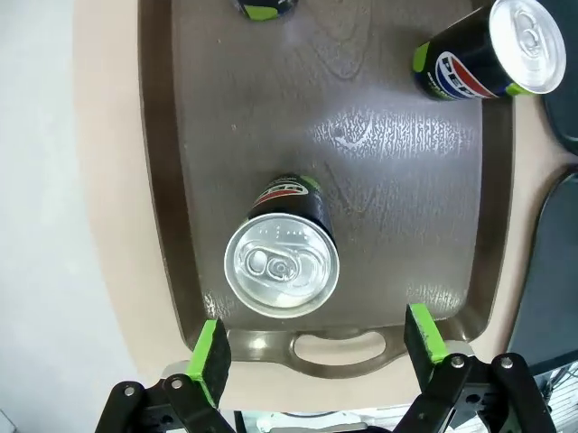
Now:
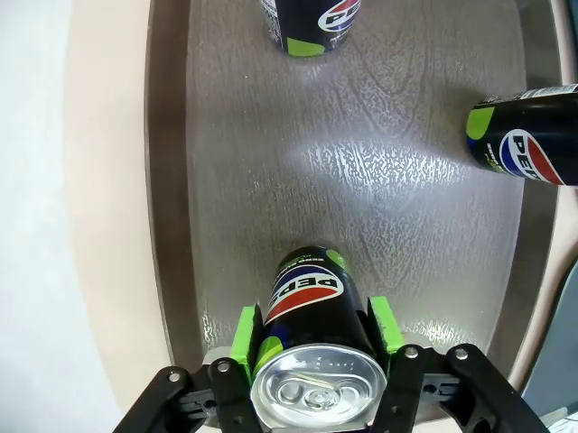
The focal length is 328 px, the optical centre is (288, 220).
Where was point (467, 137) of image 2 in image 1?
[414, 72]
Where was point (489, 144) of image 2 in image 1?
[428, 73]
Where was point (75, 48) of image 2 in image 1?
[79, 34]
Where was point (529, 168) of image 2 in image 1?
[460, 85]
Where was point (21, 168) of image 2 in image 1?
[38, 139]
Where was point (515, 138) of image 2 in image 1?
[443, 60]
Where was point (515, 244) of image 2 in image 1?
[478, 170]
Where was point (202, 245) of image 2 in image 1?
[193, 183]
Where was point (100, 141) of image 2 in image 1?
[105, 106]
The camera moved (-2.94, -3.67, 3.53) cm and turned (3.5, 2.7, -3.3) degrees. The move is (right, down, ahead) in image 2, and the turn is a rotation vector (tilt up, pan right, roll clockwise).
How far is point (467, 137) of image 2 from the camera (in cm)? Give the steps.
Match in image 1: (414, 72)
Lens distortion: too large to triangulate
Depth by eye ≈ 19.2 cm
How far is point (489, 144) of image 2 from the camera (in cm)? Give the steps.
Match in image 1: (428, 73)
Lens distortion: too large to triangulate
Depth by eye ≈ 16.8 cm
